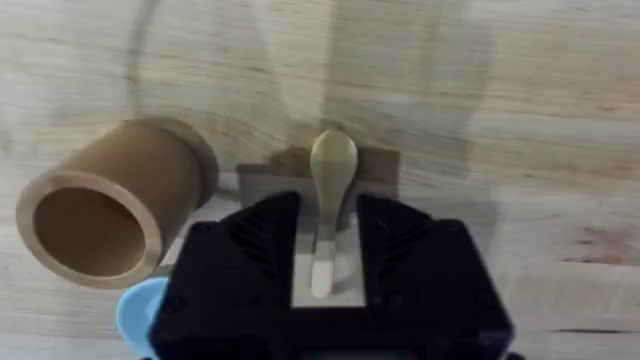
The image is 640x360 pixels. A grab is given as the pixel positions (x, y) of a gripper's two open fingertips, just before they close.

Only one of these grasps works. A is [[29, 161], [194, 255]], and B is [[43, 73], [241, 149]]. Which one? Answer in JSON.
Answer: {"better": "A", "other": "misses"}

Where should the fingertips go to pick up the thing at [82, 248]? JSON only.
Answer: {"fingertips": [[48, 139], [194, 248]]}

